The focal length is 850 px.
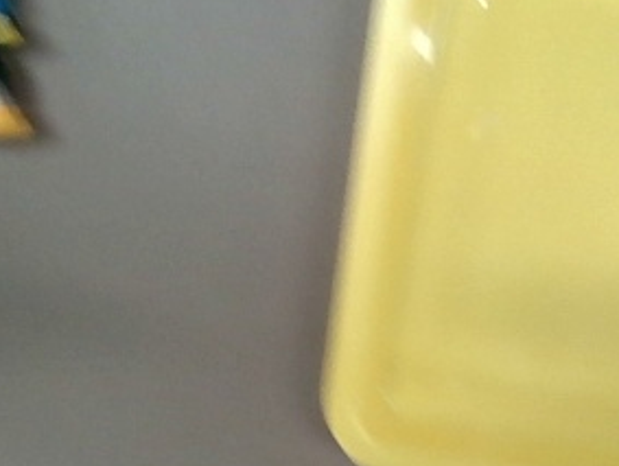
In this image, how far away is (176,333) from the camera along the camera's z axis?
0.438 meters

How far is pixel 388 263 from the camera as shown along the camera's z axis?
0.401 meters

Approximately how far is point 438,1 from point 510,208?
9.9 cm

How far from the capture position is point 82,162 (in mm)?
434

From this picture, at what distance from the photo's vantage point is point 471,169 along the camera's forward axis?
0.396 m

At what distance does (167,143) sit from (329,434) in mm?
164

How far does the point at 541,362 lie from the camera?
40.3 centimetres

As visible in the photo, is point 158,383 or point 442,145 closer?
point 442,145

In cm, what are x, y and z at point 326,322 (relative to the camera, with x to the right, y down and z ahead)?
(0.9, 4.5, 42.1)

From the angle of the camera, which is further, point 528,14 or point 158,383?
point 158,383

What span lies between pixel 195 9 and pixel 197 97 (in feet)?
0.128

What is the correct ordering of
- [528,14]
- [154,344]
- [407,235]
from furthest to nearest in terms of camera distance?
1. [154,344]
2. [407,235]
3. [528,14]

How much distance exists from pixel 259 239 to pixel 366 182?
0.067 metres

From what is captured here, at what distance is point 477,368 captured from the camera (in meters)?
0.410

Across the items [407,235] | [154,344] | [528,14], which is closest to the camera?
[528,14]

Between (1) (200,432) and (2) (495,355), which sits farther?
(1) (200,432)

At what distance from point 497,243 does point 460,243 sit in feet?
0.058

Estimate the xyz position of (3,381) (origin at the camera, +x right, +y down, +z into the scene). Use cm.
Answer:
(-15.8, 7.8, 46.1)

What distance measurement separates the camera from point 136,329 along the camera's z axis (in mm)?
442

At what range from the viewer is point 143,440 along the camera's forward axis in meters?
0.450

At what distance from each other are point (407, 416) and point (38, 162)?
0.219 m

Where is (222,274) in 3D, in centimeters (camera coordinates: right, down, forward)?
(-4.2, 2.1, 42.8)

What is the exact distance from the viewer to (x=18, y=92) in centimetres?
43.5
